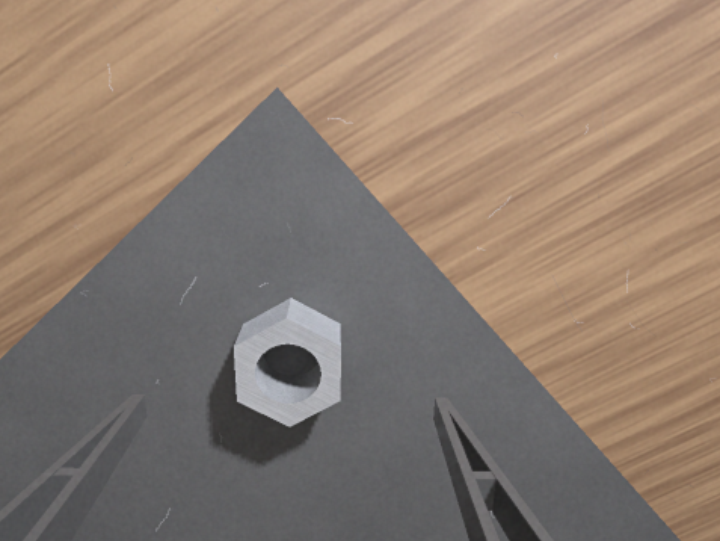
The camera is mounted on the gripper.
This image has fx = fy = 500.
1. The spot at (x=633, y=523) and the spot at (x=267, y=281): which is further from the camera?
spot at (x=633, y=523)
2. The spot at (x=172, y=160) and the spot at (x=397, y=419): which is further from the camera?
spot at (x=397, y=419)
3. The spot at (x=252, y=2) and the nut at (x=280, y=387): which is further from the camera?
nut at (x=280, y=387)
